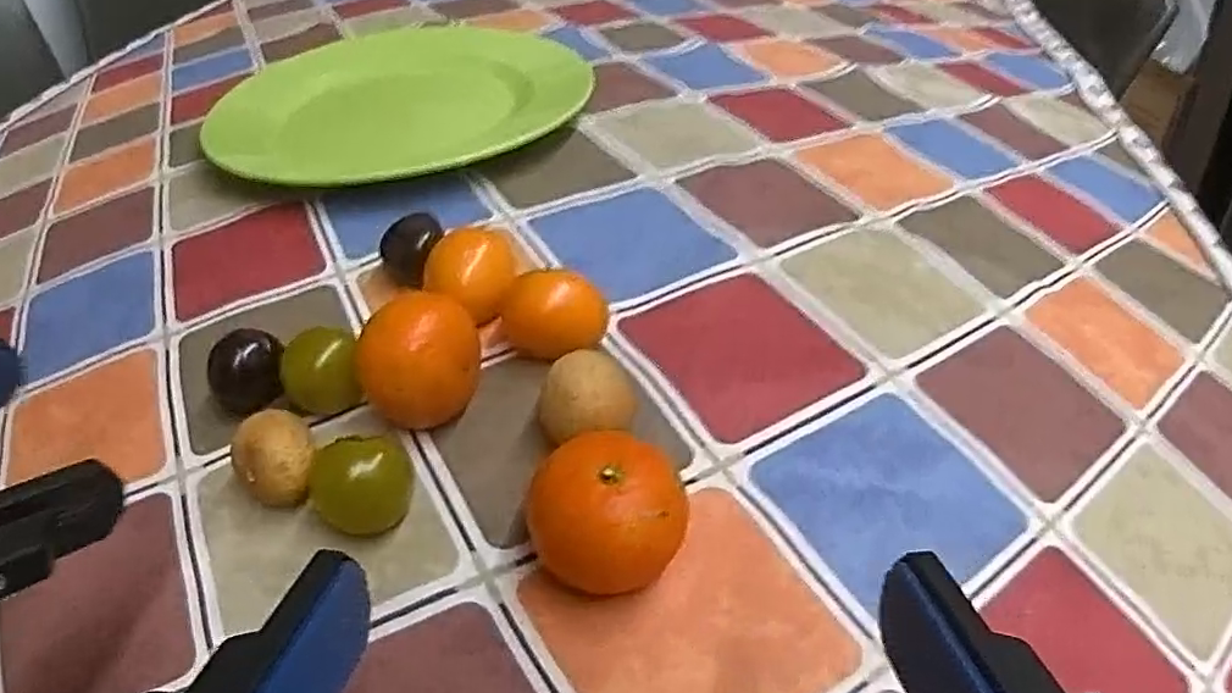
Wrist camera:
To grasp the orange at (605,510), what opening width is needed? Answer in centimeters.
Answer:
roughly 4.0cm
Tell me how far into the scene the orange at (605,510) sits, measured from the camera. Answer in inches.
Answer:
roughly 6.7in
